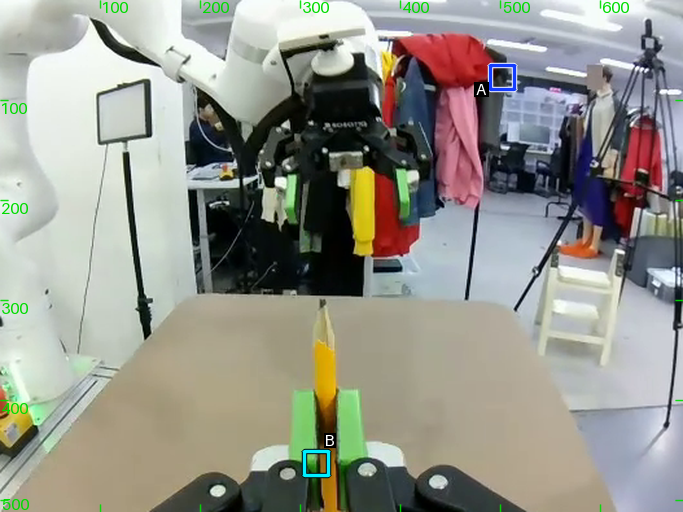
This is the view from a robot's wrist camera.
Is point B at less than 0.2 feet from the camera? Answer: No
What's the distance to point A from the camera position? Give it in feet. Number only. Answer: 5.9
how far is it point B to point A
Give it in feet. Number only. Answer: 6.5
